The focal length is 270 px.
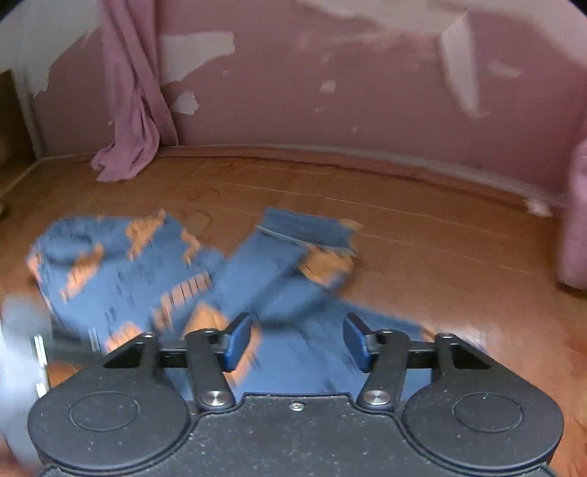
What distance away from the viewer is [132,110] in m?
0.487

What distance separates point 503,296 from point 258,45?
1.876 ft

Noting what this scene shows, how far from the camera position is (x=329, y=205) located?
36.9 cm

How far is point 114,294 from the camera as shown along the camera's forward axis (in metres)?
0.264

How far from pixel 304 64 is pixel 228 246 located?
1.199ft

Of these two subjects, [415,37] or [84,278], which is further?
[415,37]

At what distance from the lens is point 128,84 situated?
0.449 metres

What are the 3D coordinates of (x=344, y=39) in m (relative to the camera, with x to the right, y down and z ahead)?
(0.081, -0.371, 0.362)

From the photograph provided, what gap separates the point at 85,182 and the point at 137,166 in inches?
7.08

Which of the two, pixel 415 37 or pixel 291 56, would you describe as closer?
pixel 415 37

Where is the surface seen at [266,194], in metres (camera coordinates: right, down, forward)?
(-0.046, -0.087, 0.398)

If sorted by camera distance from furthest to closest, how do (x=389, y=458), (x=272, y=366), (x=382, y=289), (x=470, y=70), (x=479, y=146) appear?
(x=479, y=146) → (x=470, y=70) → (x=382, y=289) → (x=272, y=366) → (x=389, y=458)

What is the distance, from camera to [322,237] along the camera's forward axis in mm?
298

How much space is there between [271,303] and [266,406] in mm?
194

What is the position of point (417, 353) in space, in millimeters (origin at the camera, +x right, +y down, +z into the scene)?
(41, 34, 82)

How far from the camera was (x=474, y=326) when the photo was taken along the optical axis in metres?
0.222

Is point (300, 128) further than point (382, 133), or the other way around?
point (300, 128)

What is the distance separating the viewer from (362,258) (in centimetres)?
29.7

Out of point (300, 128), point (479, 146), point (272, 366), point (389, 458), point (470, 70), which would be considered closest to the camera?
point (389, 458)

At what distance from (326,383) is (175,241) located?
0.243m

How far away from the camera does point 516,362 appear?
0.609 feet

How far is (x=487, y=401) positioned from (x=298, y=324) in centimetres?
20.0

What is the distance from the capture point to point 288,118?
1.645 feet
